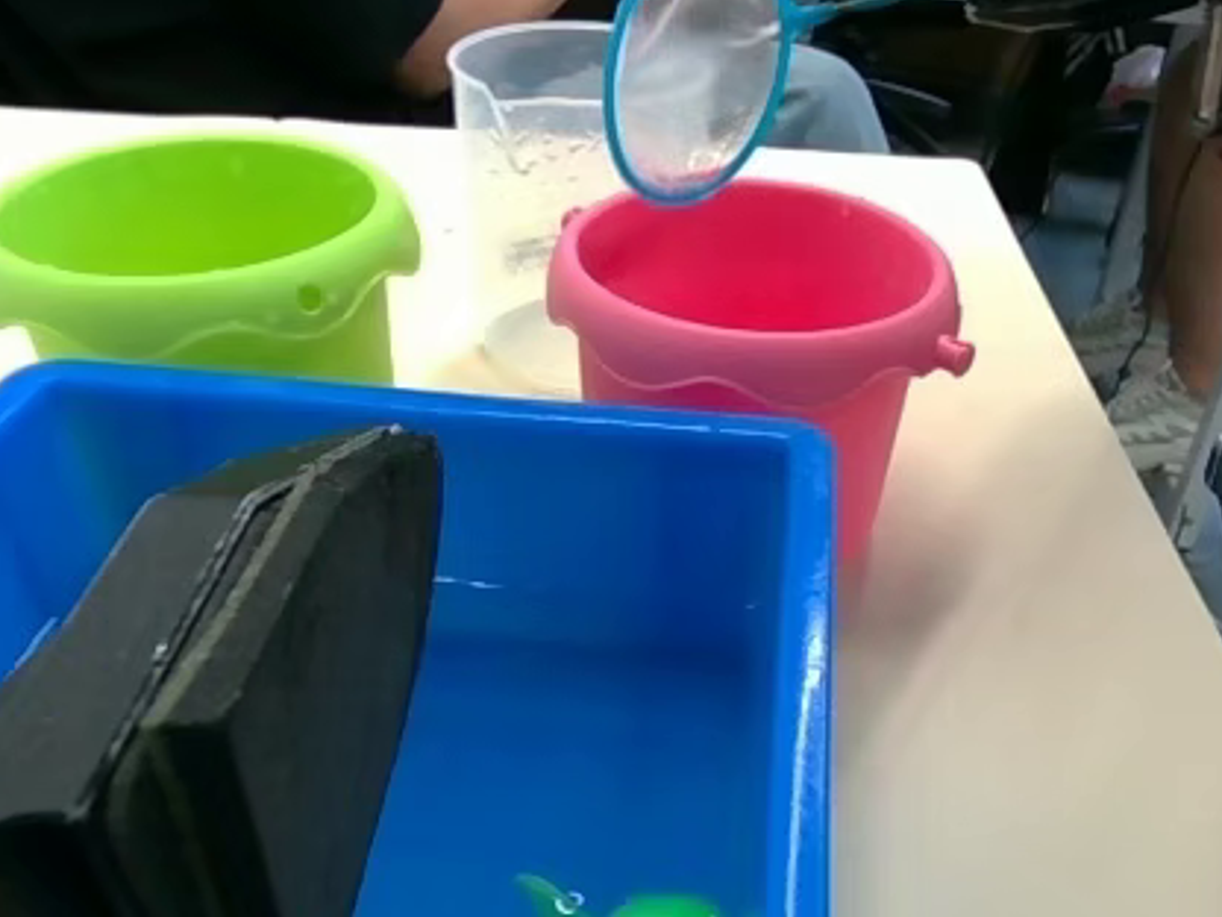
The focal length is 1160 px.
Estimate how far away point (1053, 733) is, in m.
0.33
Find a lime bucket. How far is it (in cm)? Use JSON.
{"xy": [104, 233], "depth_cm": 37.2}
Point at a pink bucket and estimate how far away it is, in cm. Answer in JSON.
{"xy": [771, 301], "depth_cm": 39.9}
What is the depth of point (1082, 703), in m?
0.34
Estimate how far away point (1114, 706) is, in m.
0.34
